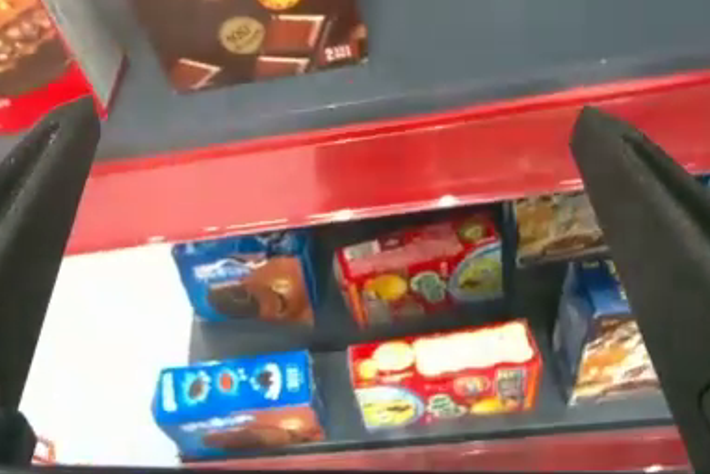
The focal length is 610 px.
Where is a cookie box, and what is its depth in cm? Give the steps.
Position in the image: (448, 374)
Edges: (355, 390), (540, 362)
Size in the image = sqrt((540 - 355)^2 + (390 - 362)^2) = 187 px
Real size: about 13.8 cm
Depth = focal length * real size / size in the image = 610 * 13.8 / 187 = 45.0 cm
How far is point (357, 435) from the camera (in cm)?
49.3
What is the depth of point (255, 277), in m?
0.55
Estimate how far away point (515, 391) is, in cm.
46.6
